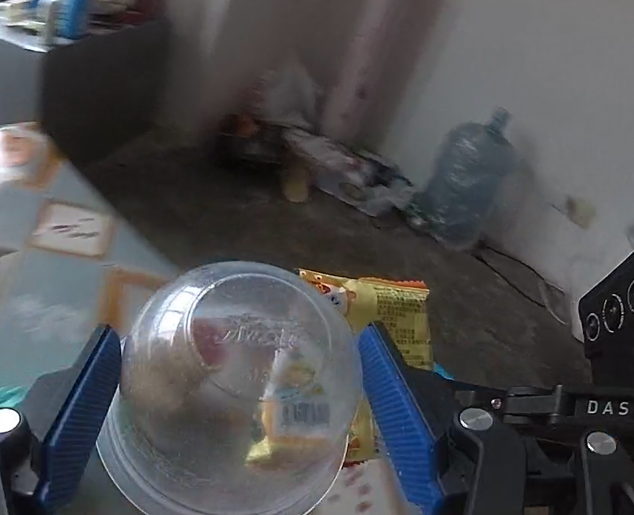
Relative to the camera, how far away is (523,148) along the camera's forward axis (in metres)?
1.540

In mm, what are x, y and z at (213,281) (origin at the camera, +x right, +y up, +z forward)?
(-24, -6, 106)

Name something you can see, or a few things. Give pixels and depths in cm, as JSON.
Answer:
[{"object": "table", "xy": [61, 266], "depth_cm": 31.7}]

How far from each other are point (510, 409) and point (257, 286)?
0.537ft

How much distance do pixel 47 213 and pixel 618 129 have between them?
1.713 meters

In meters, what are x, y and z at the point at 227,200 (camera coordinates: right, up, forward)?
(-0.257, 0.164, 1.293)

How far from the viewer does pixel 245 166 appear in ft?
4.590

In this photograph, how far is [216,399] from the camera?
0.091 metres

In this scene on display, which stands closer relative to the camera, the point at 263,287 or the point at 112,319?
the point at 263,287

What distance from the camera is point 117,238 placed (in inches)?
14.36

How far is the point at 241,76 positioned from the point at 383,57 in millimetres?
516

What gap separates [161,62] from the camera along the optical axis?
128.5cm

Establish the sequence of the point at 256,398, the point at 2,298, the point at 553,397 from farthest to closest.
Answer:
the point at 2,298
the point at 553,397
the point at 256,398

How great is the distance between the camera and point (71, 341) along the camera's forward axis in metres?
0.275

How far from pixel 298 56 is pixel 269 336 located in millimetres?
1706

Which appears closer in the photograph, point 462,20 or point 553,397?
point 553,397

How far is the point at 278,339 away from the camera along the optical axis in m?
0.102

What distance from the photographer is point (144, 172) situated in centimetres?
124.9
